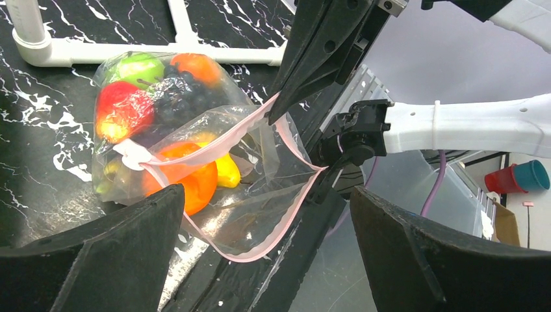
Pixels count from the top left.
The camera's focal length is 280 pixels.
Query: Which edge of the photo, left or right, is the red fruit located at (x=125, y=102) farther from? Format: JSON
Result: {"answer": "right"}
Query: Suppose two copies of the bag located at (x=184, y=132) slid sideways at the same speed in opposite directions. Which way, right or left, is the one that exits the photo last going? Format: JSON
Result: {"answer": "right"}
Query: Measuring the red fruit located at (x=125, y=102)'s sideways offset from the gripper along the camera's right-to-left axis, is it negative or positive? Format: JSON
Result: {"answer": "positive"}
